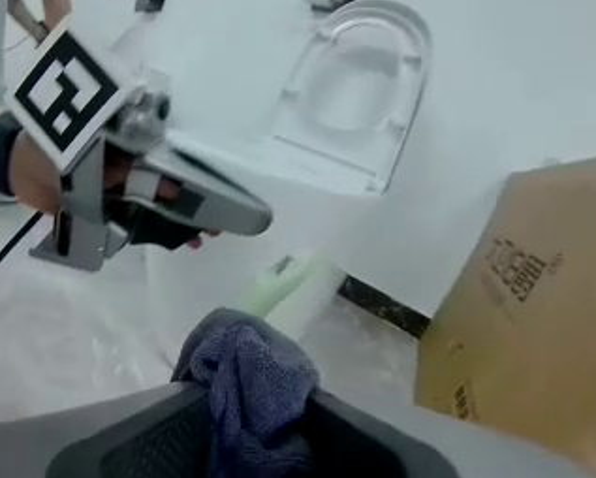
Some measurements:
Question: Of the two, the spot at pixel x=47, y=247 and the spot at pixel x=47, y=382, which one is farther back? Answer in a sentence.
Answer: I'd go with the spot at pixel x=47, y=382.

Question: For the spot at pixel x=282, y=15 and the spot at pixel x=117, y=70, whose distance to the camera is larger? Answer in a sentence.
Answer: The spot at pixel x=282, y=15 is more distant.

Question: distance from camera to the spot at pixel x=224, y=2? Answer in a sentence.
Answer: It's roughly 109.3 centimeters from the lens.

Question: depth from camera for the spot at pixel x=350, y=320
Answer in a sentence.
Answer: It's about 96.7 centimeters away.

